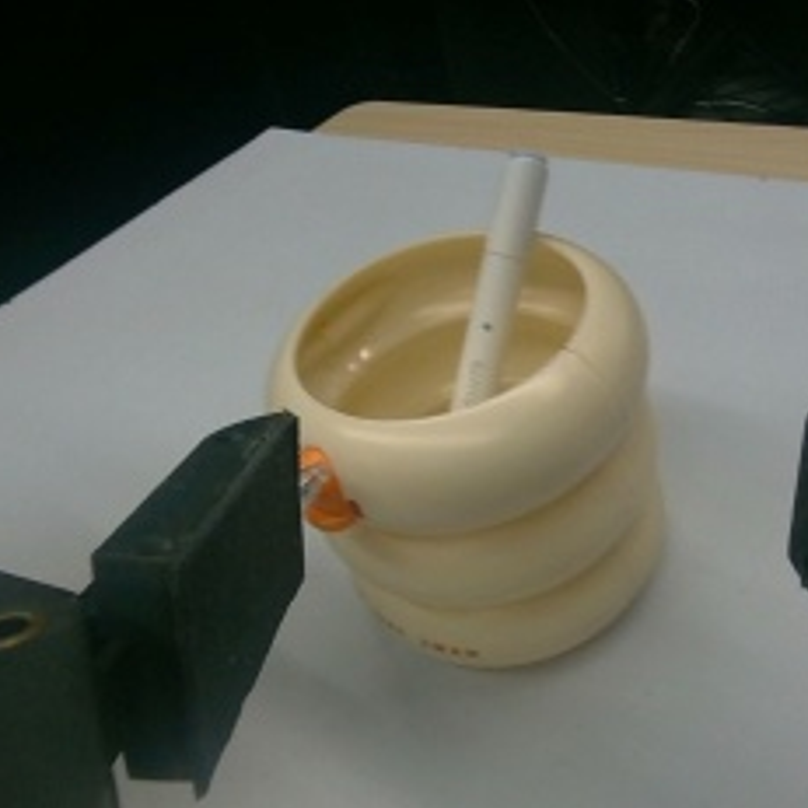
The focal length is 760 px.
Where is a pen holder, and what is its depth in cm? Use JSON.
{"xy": [498, 543], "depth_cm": 18.2}
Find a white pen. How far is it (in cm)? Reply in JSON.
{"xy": [519, 211], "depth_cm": 20.0}
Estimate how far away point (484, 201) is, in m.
0.44
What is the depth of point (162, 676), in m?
0.07
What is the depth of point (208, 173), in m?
0.56
